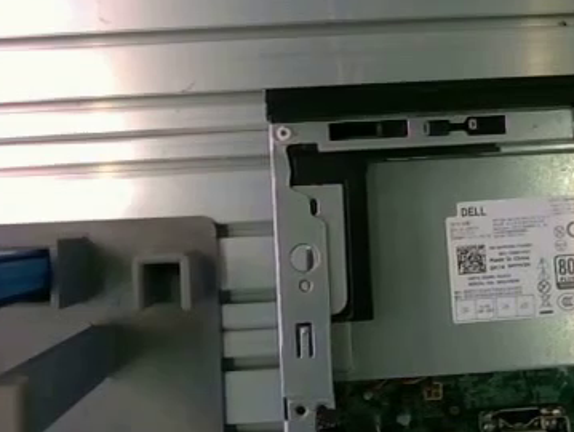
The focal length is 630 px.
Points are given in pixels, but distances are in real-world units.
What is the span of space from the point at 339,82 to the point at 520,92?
0.182 m

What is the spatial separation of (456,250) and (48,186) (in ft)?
0.862

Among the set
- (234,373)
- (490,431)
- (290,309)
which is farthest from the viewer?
(234,373)

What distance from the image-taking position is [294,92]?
210 mm

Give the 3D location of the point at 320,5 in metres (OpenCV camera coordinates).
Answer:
(0.021, -0.129, 0.382)

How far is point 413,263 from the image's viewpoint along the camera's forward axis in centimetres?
22.1

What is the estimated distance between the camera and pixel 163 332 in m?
0.378

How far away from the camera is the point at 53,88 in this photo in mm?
386

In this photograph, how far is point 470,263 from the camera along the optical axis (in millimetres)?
221

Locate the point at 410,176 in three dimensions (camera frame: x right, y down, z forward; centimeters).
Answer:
(4.3, -1.4, 22.1)

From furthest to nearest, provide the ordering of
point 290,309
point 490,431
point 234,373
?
point 234,373 → point 490,431 → point 290,309

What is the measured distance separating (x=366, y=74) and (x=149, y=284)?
0.582ft

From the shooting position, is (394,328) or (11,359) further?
(11,359)

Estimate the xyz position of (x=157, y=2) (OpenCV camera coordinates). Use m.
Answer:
(-0.079, -0.131, 0.384)

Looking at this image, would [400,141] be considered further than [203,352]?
No

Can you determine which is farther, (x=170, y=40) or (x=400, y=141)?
(x=170, y=40)

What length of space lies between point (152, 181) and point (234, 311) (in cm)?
9.2

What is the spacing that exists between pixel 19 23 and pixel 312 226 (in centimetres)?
27.6

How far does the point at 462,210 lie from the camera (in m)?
0.221

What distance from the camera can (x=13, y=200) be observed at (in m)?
0.386

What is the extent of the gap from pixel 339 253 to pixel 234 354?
0.192m

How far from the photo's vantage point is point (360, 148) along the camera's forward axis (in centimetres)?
21.3

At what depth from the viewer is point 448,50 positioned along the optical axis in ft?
1.249
